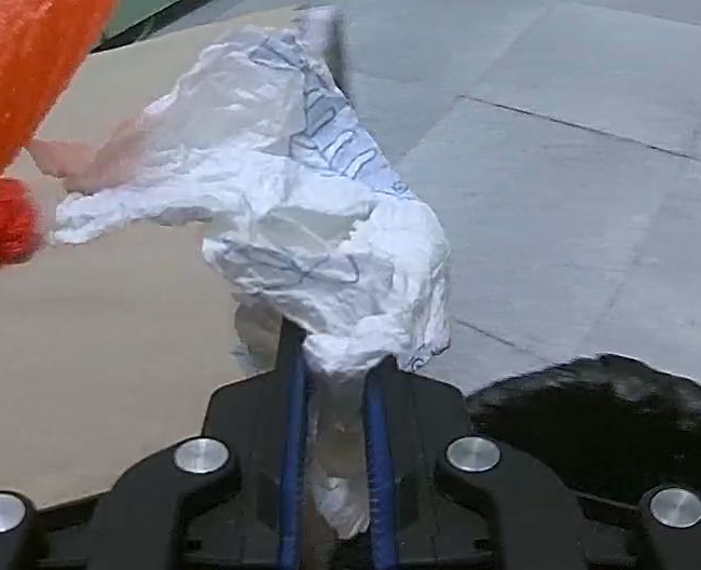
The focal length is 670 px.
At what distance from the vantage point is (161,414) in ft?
1.068

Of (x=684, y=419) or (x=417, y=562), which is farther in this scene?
(x=684, y=419)

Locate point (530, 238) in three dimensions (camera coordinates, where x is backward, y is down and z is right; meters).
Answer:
(-1.043, -0.070, 0.290)

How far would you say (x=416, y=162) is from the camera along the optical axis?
1.237 meters

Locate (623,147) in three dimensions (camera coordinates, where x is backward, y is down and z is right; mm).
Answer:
(-1128, -237, 506)

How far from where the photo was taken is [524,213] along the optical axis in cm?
108.6

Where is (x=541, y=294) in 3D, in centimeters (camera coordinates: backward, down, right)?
(-96.5, 2.0, 28.5)

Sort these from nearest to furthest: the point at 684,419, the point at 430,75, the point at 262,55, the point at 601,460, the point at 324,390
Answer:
1. the point at 324,390
2. the point at 262,55
3. the point at 684,419
4. the point at 601,460
5. the point at 430,75

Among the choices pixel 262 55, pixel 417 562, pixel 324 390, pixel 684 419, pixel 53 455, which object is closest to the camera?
pixel 417 562

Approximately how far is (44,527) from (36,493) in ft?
0.876

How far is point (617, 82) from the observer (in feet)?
4.121

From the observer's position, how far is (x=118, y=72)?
0.610 meters

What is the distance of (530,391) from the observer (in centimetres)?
51.9

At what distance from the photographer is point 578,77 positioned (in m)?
1.302

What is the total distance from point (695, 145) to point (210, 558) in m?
1.229

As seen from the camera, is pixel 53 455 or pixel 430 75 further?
pixel 430 75

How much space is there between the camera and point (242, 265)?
12.8cm

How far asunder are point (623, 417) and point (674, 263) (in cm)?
53.4

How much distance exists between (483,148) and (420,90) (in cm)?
26.9

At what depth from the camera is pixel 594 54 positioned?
1.346 meters

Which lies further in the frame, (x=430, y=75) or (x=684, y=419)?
(x=430, y=75)

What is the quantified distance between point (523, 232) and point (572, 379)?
22.53 inches

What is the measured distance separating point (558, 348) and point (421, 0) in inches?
47.19
